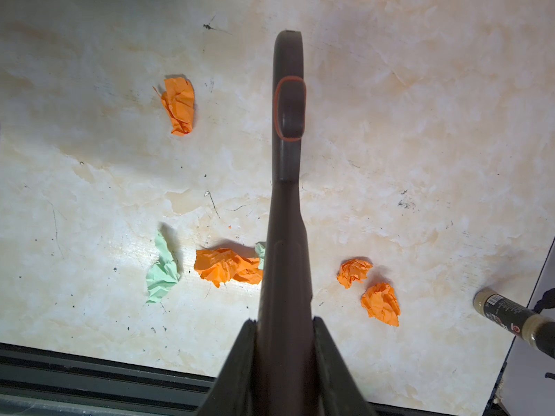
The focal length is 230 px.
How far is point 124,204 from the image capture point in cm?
28.5

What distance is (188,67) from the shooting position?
26.5 cm

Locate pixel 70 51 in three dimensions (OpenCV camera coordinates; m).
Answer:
(-0.225, -0.160, 0.251)

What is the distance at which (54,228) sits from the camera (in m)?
0.282

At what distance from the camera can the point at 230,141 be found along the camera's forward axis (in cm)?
28.4

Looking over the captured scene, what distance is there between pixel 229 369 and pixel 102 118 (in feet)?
0.993

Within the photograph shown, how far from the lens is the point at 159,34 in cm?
25.6

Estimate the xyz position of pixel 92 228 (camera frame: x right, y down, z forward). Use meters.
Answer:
(-0.222, 0.022, 0.287)

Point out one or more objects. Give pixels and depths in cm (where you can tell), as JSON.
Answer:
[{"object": "dark brush handle", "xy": [285, 180]}, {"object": "dark spice bottle", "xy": [522, 323], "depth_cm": 29.6}]

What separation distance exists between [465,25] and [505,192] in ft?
0.740

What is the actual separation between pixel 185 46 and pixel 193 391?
0.419 meters

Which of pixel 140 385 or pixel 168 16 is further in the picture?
pixel 140 385

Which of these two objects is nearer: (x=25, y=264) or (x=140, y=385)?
(x=25, y=264)

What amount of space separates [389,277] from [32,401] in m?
0.495

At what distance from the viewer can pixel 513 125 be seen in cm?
31.6

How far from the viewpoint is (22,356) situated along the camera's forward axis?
1.003ft

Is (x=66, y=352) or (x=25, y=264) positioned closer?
(x=25, y=264)

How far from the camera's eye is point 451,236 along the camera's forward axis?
337mm
